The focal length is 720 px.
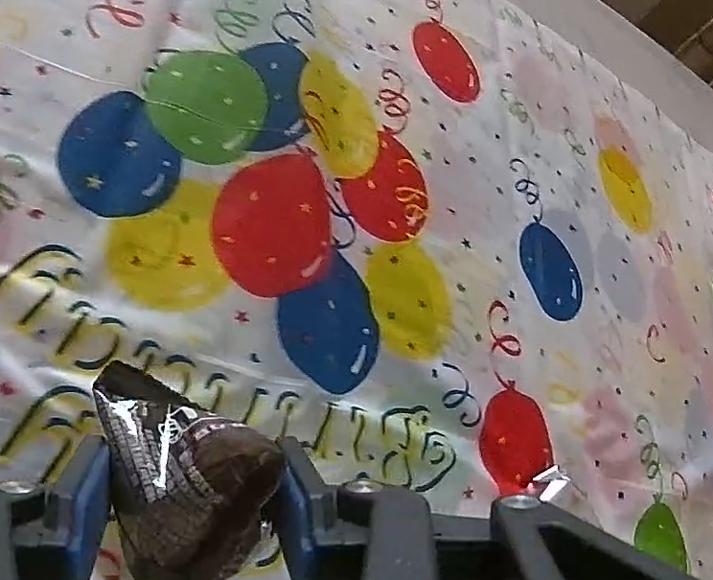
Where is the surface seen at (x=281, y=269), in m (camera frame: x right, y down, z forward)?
(-0.024, -0.006, 0.227)

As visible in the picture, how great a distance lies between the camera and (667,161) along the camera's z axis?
42.8 centimetres

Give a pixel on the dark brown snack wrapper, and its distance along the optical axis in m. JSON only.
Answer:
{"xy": [184, 498], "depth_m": 0.130}

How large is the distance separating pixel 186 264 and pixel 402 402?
0.275ft

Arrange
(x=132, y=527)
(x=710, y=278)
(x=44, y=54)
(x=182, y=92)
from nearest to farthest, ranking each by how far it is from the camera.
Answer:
(x=132, y=527), (x=44, y=54), (x=182, y=92), (x=710, y=278)

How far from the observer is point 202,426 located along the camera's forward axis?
14.0 cm

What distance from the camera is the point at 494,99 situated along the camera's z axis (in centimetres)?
34.0

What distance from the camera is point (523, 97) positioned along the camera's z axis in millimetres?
356

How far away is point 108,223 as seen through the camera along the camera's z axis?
20.2cm

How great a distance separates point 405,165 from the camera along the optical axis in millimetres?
282

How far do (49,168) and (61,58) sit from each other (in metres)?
0.045

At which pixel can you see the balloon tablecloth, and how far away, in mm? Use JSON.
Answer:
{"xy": [390, 124], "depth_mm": 289}

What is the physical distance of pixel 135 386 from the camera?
15.1cm

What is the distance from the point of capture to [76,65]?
218mm

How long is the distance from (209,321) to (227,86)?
0.092m

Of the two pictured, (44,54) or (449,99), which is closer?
(44,54)

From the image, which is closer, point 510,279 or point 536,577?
point 536,577

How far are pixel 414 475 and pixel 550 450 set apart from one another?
0.068 meters

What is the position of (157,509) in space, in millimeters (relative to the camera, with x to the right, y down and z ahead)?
(-37, 43, 130)
